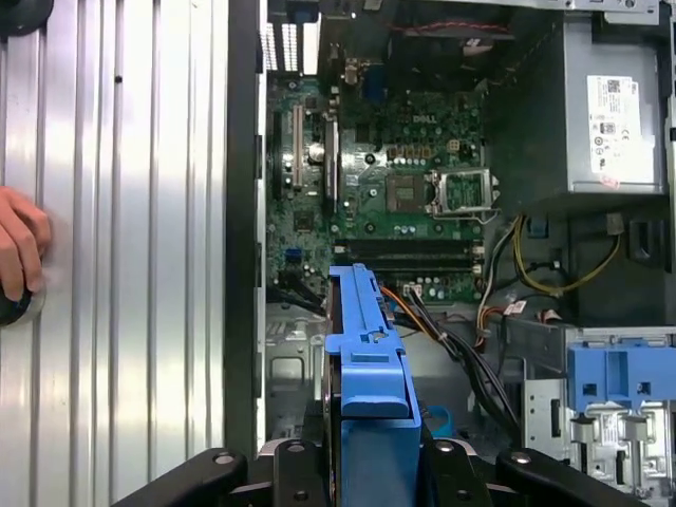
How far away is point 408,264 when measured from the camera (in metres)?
0.444

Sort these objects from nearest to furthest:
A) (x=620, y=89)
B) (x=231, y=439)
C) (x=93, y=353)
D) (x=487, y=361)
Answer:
(x=231, y=439), (x=620, y=89), (x=487, y=361), (x=93, y=353)

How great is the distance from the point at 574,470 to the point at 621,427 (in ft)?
0.888

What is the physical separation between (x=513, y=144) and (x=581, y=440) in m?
0.267

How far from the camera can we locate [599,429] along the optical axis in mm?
312

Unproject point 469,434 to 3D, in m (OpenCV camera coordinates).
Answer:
(0.148, 0.195, 0.463)

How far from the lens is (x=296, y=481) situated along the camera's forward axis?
0.316 feet

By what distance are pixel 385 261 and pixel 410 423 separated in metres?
0.335

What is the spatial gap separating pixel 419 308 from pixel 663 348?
0.629 feet

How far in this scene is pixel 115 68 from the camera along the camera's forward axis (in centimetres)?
46.0

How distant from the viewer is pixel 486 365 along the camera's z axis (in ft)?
1.244

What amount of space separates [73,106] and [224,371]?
1.201 ft

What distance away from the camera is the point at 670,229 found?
0.321m

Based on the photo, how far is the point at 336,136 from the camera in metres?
0.383

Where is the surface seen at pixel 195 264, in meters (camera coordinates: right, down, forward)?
(-0.152, 0.005, 0.454)

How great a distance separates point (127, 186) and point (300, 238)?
199mm

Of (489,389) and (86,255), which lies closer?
(489,389)

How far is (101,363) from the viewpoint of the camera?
0.441 m

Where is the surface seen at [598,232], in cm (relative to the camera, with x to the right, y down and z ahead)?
(27.2, -2.8, 43.1)

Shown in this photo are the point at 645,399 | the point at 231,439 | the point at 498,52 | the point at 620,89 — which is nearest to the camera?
the point at 231,439

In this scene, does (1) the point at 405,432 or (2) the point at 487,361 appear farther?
(2) the point at 487,361

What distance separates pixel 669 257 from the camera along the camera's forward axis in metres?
0.321

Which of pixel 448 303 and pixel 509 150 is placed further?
pixel 448 303
